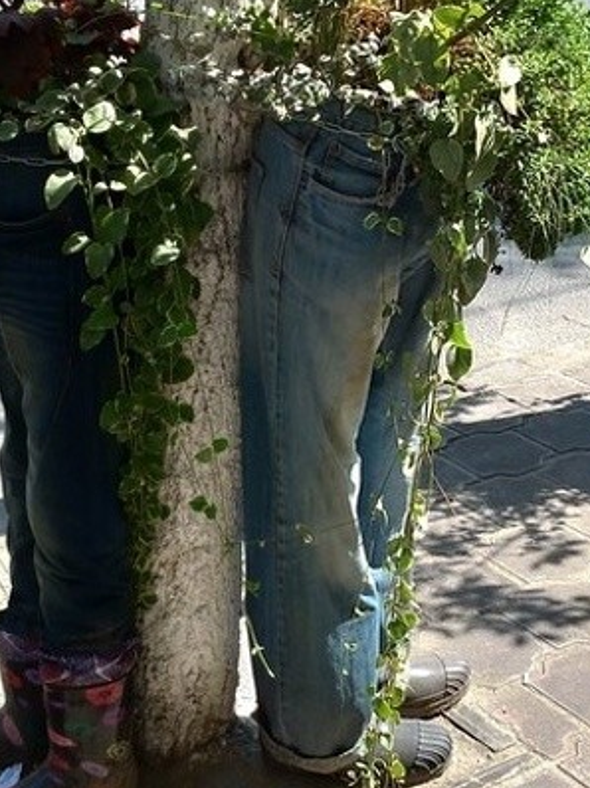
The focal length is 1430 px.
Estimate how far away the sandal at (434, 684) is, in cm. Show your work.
Opposite edges: (402, 688), (468, 687)
Real span: about 13.7 cm
Span in the image = sqrt((468 - 402)^2 + (688 - 687)^2) = 66 px
Distance from the camera = focal length * real span / span in the image = 1430 * 13.7 / 66 = 296.8 cm
